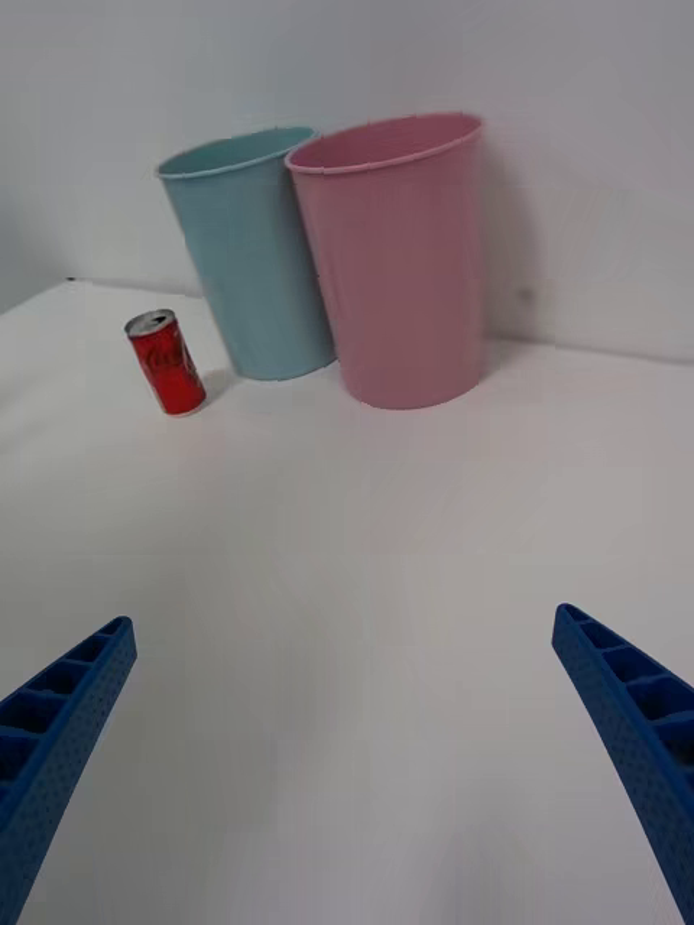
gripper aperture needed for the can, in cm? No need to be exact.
5 cm
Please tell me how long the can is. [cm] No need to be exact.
11 cm
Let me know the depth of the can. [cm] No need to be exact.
57 cm
